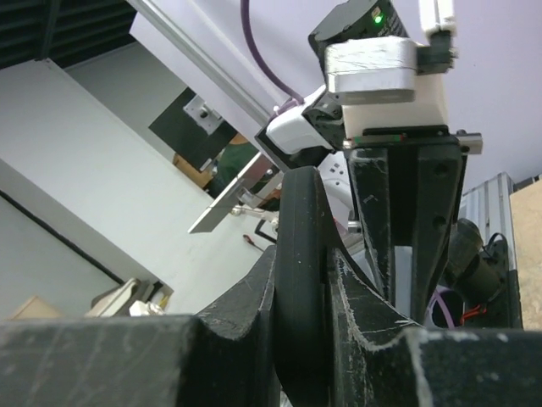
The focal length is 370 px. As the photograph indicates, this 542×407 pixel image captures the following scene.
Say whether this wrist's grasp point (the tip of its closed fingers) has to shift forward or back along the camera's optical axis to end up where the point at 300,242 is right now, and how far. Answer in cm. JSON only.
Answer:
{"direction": "back", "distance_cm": 3.9}

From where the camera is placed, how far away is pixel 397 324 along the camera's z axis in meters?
0.077

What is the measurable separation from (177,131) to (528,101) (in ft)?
3.309

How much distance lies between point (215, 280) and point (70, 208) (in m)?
1.126

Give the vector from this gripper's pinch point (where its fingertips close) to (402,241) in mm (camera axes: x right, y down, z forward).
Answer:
(67, -5, 68)

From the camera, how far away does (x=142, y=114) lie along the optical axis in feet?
11.268

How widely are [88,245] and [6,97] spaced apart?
1205 millimetres

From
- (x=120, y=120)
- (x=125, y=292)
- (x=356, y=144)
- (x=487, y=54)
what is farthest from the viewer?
(x=120, y=120)

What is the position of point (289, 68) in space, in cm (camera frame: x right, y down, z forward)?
(4.3, -31.1, 84.9)

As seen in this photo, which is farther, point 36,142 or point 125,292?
point 36,142

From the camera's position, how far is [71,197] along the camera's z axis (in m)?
2.699

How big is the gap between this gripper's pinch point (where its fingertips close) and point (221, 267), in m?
2.895

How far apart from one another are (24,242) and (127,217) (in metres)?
0.661

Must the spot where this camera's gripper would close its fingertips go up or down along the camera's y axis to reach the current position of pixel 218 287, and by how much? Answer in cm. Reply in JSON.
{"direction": "down", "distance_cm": 62.1}

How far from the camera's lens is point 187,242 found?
9.689ft

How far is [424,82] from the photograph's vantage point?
7.02 inches

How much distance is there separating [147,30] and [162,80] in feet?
9.388

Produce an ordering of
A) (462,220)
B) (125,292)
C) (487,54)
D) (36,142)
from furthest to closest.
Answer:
(36,142)
(125,292)
(487,54)
(462,220)

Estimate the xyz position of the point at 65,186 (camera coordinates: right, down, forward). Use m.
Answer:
(-1.433, -0.115, 2.720)

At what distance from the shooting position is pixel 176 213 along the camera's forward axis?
9.961 feet

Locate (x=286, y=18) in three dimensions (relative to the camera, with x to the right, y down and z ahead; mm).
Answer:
(34, -392, 782)

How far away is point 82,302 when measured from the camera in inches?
103.76

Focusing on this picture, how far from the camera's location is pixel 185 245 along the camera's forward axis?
9.615ft

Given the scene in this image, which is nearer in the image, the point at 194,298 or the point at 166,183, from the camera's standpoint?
the point at 194,298

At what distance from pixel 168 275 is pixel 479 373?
2.860 m

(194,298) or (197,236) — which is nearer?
(194,298)

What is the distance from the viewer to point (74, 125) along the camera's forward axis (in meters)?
3.002
